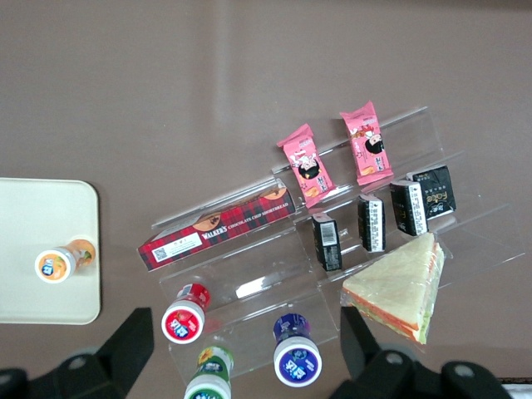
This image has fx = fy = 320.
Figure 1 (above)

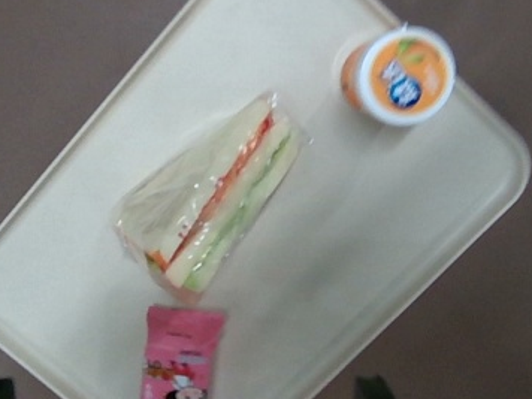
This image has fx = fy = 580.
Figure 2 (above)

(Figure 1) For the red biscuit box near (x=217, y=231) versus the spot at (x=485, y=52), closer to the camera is the red biscuit box near (x=217, y=231).
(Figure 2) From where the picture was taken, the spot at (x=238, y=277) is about 44.1 cm away.
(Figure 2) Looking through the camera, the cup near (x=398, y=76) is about 33.1 cm away.
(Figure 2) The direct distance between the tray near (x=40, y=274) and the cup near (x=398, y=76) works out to 29.9 cm.
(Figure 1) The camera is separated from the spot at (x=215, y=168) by 56.9 cm.
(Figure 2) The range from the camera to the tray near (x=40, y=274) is 43.6 cm.
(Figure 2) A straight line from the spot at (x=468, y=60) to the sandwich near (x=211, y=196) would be 20.5 cm long.
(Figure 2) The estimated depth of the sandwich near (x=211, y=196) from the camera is 39.6 cm.
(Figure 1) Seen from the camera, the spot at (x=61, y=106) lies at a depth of 54.9 cm.
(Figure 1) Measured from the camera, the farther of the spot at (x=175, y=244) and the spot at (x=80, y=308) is the spot at (x=80, y=308).
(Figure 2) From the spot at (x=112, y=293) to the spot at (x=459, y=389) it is 28.1 cm.
